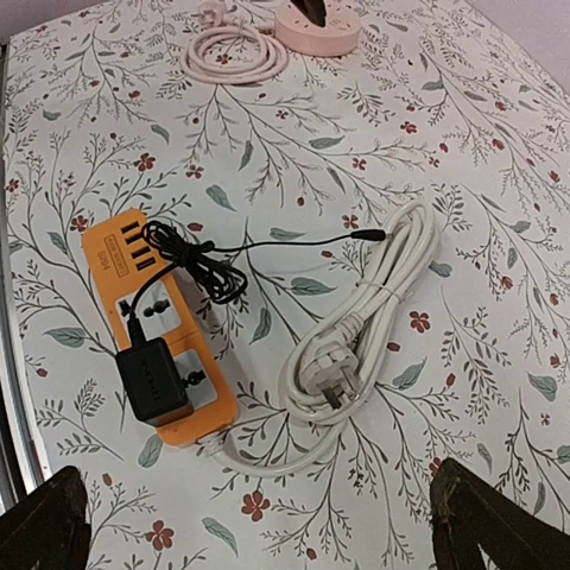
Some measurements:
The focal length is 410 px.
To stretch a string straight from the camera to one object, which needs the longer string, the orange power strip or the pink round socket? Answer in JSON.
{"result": "the pink round socket"}
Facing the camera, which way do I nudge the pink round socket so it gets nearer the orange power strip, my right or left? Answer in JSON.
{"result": "right"}
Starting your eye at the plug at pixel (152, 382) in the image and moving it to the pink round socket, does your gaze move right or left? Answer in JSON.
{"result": "right"}
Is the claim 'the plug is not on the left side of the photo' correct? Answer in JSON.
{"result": "no"}
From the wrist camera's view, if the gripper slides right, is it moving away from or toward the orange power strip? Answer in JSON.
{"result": "away from"}
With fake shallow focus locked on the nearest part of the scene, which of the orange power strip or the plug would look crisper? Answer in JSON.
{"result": "the plug"}
